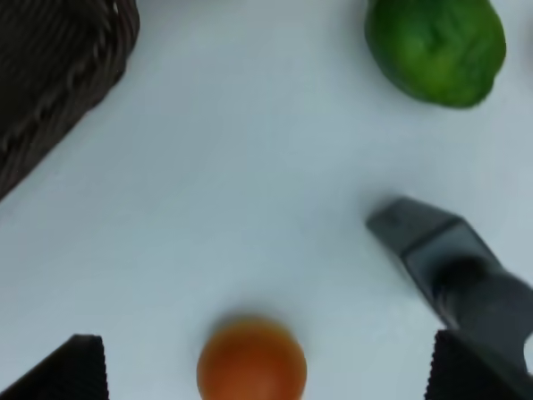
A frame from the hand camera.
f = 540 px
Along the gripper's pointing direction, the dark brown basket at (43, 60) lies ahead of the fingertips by 22.8 cm.
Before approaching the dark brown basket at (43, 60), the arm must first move 12.3 cm left and 3.5 cm up.
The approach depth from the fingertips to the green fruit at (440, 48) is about 17.6 cm.
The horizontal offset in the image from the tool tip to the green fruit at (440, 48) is 9.0 cm right.
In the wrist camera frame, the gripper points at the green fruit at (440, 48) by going up.
